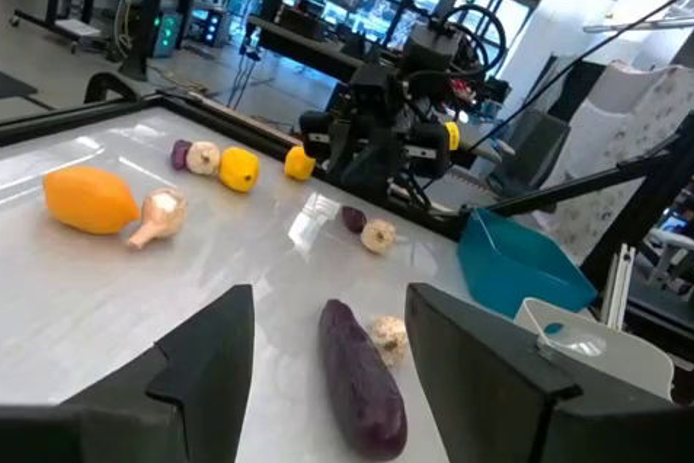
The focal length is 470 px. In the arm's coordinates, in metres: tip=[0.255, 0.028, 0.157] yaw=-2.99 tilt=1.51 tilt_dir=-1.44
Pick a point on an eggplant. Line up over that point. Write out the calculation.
Eggplant: pixel (365, 379)
Going straight down, the gripper lands: below the picture
Error right in the picture: about 0.088 m
Error up in the picture: about 0.141 m
Picture right, in the arm's axes = (cos(yaw), sin(yaw)) = (cos(-2.99), sin(-2.99)) = (-0.989, -0.151)
Picture up, in the arm's axes = (-sin(yaw), cos(yaw)) = (0.151, -0.989)
Move = error right * picture right + error up * picture up = 0.088 * (-0.989, -0.151) + 0.141 * (0.151, -0.989) = (-0.066, -0.153) m
Target = tip + move = (0.255, 0.028) + (-0.066, -0.153) = (0.189, -0.125) m
Distance to move = sqrt((-0.066)^2 + (-0.153)^2) = 0.167 m
Lined up already (within 0.02 m)? 0.167 >= 0.02, so no
